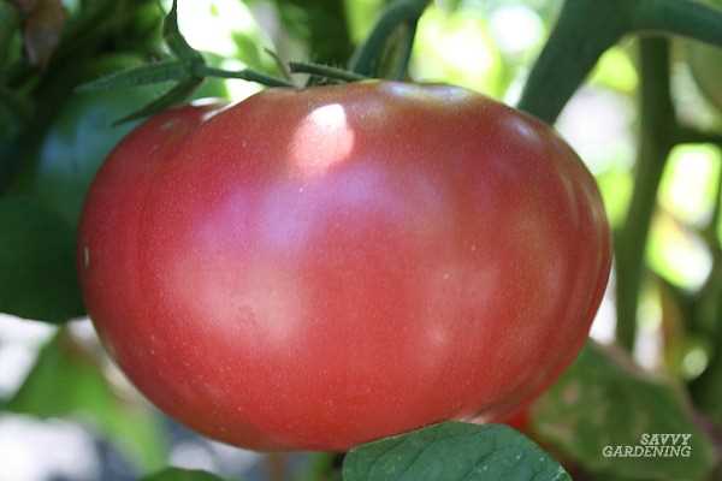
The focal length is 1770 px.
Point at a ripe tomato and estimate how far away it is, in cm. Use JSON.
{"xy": [342, 262], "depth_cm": 33.6}
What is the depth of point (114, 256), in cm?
35.9
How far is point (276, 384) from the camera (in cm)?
34.5
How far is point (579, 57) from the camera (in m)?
0.392
